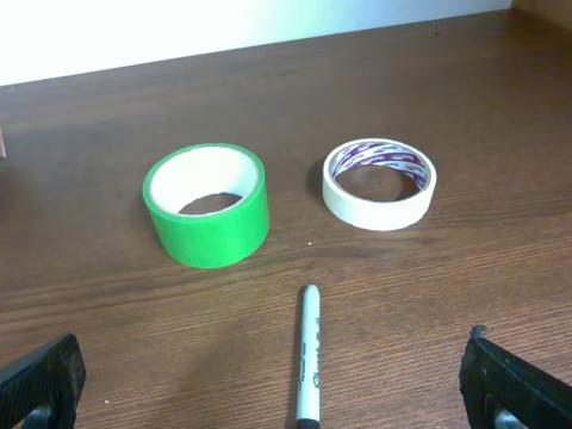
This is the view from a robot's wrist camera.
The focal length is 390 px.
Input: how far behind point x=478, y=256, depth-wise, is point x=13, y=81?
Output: 25.0 cm
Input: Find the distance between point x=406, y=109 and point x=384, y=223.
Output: 19.0 cm
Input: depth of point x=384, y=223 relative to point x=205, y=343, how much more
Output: 5.8 cm
